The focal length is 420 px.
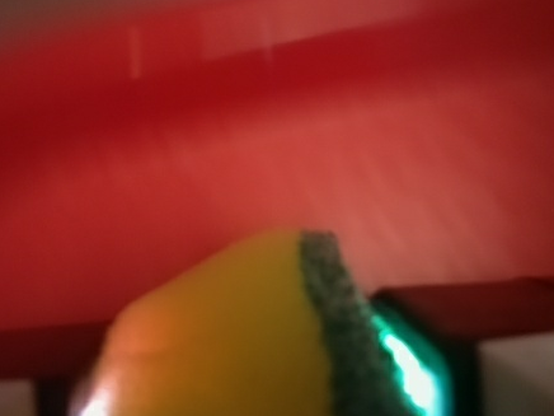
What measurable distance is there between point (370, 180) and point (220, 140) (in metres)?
0.033

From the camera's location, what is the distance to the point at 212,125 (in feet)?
0.294

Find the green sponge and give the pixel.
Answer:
[253, 388]

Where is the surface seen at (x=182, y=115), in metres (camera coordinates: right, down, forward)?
(-0.020, -0.020, 0.090)

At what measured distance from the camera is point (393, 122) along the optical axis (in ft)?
0.290

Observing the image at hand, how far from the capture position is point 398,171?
88 mm

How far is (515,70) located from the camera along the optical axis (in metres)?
0.088

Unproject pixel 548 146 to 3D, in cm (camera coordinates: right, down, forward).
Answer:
(5.7, -1.3, 8.7)

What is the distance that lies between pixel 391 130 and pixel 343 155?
1.1cm

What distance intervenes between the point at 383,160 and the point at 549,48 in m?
0.043

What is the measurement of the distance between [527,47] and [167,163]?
0.081 m

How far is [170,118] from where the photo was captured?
9.0 centimetres

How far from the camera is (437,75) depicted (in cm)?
8.8

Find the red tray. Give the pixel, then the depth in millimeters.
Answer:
(290,146), 89 millimeters

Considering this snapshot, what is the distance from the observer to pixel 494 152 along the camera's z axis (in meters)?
0.087

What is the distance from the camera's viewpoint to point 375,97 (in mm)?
89
